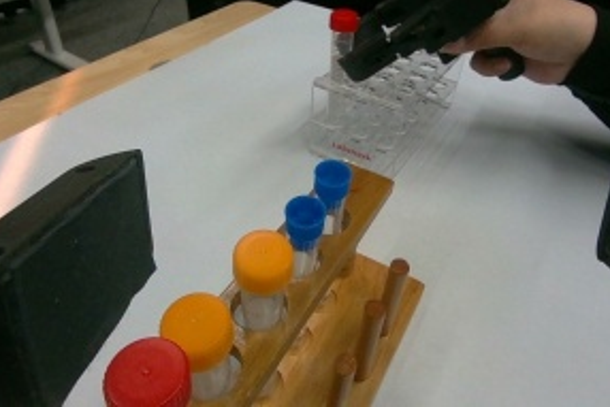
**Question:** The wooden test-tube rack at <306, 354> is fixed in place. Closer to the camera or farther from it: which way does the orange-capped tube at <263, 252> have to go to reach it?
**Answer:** Farther

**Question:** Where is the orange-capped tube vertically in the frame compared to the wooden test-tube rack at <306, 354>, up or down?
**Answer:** Up

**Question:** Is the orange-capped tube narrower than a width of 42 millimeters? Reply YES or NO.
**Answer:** YES

